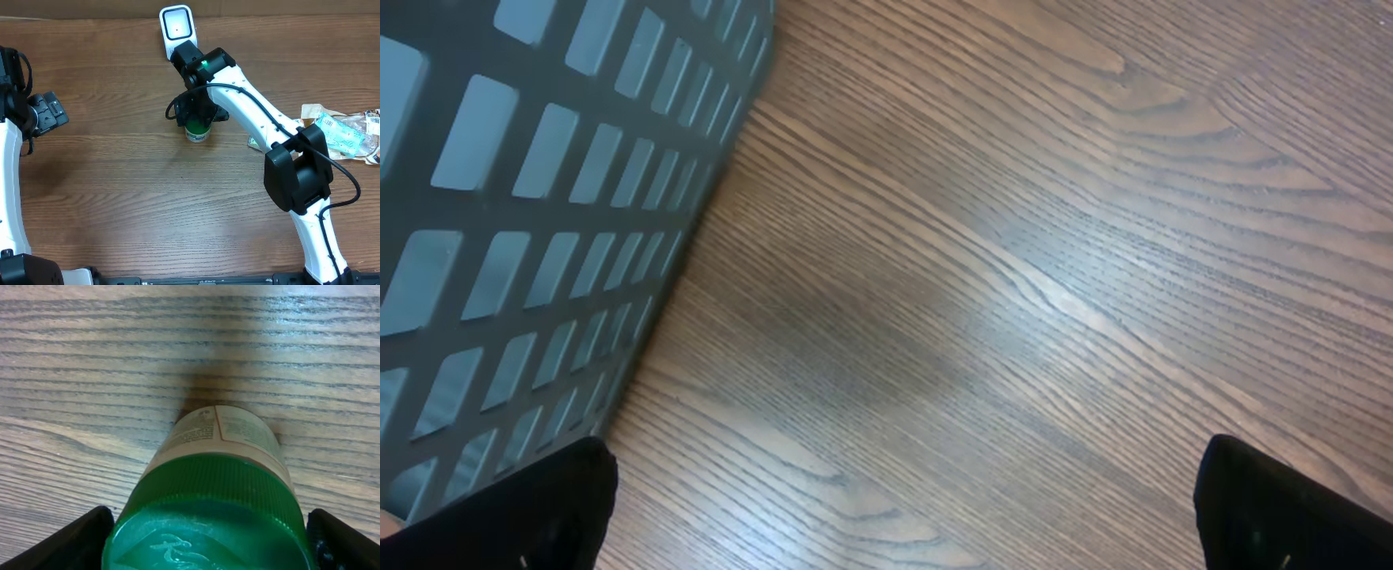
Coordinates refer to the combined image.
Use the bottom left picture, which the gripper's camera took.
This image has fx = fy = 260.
Quick one: fingertip distance to the green ribbed lid near [211, 522] in inches? Leave out the unit.
=> 1.1
